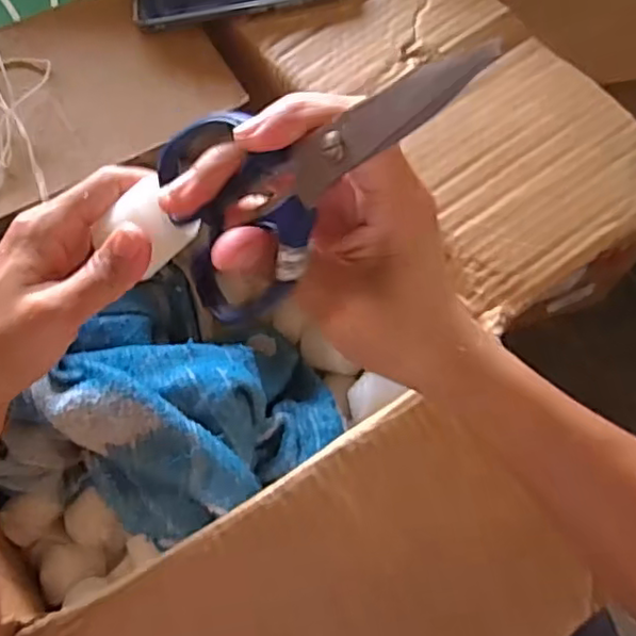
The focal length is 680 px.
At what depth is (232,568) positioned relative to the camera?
342 mm

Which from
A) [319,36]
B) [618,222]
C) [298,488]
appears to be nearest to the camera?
[298,488]

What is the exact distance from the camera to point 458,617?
38.6 centimetres

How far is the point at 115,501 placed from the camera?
457 mm

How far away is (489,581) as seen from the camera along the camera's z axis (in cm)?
39.3

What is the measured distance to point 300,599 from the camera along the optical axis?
35.1 centimetres

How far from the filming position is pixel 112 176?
0.301m

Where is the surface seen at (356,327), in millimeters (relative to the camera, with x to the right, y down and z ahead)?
(14, 3, 267)

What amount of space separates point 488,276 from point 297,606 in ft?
0.701

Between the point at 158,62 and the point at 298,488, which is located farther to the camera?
the point at 158,62

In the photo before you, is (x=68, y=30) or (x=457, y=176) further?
(x=68, y=30)

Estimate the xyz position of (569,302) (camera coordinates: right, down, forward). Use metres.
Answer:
(0.409, -0.032, 1.169)

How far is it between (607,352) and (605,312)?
0.212 feet

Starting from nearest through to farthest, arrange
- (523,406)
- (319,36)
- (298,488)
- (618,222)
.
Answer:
1. (523,406)
2. (298,488)
3. (618,222)
4. (319,36)

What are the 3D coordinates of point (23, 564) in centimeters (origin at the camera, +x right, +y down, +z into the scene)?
(-21.4, 17.7, 49.6)

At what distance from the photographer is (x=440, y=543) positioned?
38.3cm

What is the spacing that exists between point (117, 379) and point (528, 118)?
32.5 centimetres

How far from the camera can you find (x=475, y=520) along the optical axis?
15.37 inches

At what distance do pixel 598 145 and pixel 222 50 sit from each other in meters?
0.279

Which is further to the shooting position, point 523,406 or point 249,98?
point 249,98

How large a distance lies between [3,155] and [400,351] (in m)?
0.344

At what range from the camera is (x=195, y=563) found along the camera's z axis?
0.336 meters

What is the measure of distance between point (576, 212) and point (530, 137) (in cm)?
5.9
